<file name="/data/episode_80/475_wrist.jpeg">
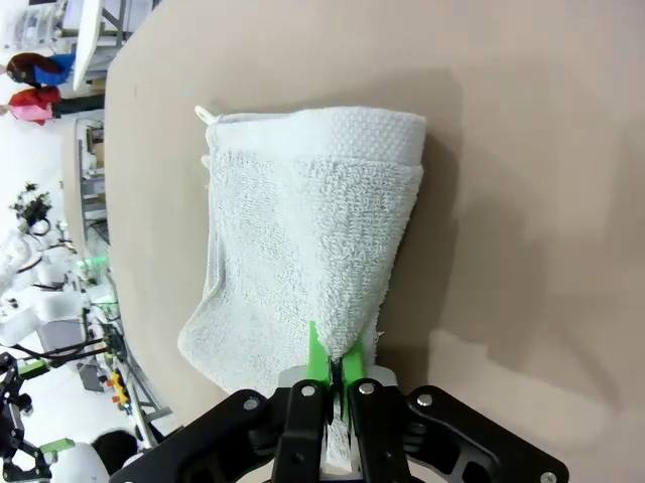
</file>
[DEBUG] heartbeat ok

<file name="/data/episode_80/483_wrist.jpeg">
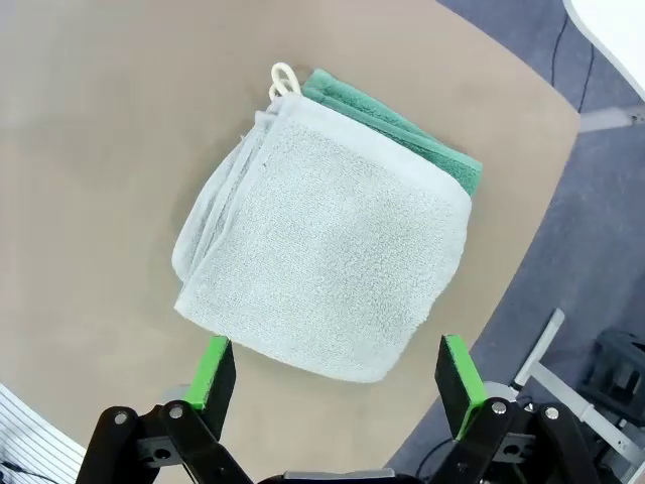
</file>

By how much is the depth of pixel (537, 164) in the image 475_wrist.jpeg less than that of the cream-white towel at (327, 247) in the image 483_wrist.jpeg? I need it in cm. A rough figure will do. 13 centimetres.
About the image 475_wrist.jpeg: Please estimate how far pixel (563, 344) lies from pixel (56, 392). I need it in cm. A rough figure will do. 401 centimetres.
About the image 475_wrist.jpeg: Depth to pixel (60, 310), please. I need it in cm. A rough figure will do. 142 centimetres.
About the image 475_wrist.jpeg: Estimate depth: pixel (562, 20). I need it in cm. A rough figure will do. 9 centimetres.
